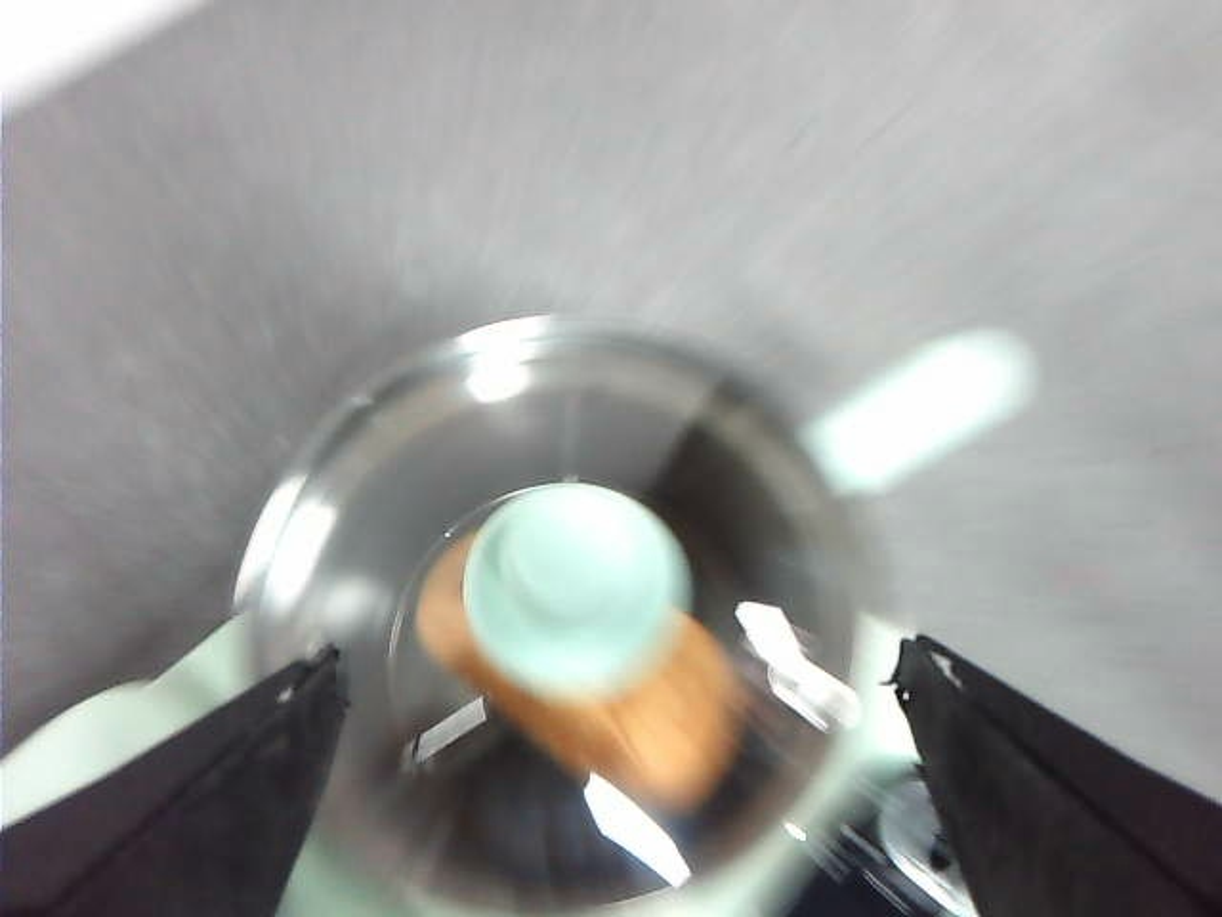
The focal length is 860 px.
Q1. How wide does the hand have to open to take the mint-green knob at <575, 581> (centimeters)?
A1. Just about 4.8 cm.

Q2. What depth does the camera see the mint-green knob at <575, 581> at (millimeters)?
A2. The depth is 174 mm.

